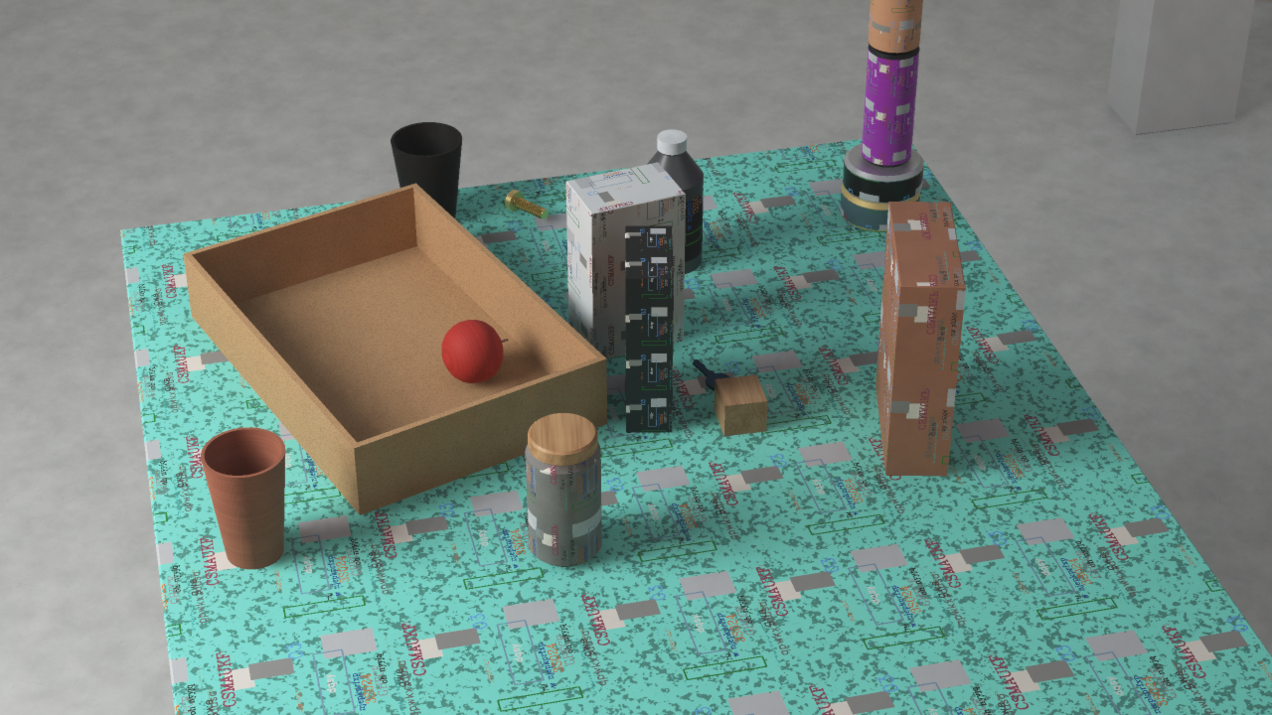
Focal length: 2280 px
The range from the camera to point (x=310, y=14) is 15 ft.
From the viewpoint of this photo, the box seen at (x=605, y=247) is 7 ft away.
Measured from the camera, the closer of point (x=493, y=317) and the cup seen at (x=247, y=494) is the cup seen at (x=247, y=494).
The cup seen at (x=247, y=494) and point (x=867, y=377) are 2 ft apart.
